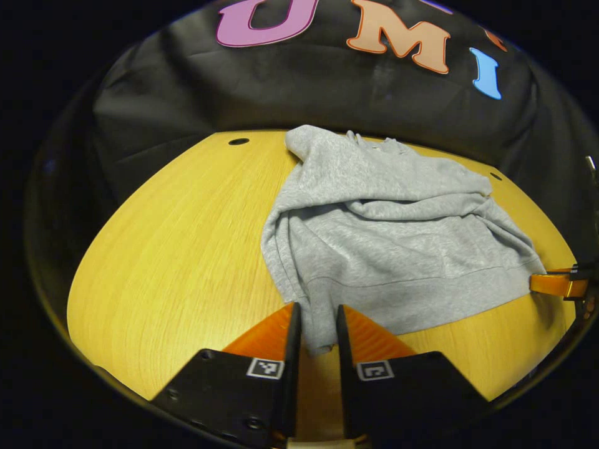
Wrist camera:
Input: What is the distance between the camera and pixel <236, 222>?
Options: 7.8 centimeters | 22.2 centimeters | 37.5 centimeters | 13.1 centimeters
Output: 22.2 centimeters
Input: The black cloth wall @ <309, 88> from the yellow wooden table @ <172, 262>, distance?
Options: 53.3 centimeters | 28.8 centimeters | 15.6 centimeters
Output: 53.3 centimeters
Input: closest to cam between the yellow wooden table @ <172, 262> and pixel <308, 280>?
Options: the yellow wooden table @ <172, 262> | pixel <308, 280>
Output: pixel <308, 280>
Input: For the grey sweatshirt @ <384, 230> and pixel <321, 344>, whose distance to the camera is larger?
Options: pixel <321, 344> | the grey sweatshirt @ <384, 230>
Output: the grey sweatshirt @ <384, 230>
Input: how far apart pixel <308, 280> and pixel <236, 222>
Options: 18.1 centimeters | 27.7 centimeters | 7.8 centimeters | 11.9 centimeters
Output: 11.9 centimeters
Input: Which has the larger depth value, the black cloth wall @ <309, 88> or pixel <295, 122>?
Options: the black cloth wall @ <309, 88> | pixel <295, 122>
Output: pixel <295, 122>
Input: camera to pixel <198, 218> distance pls
Options: 11.3 centimeters | 22.6 centimeters | 16.0 centimeters
Output: 22.6 centimeters
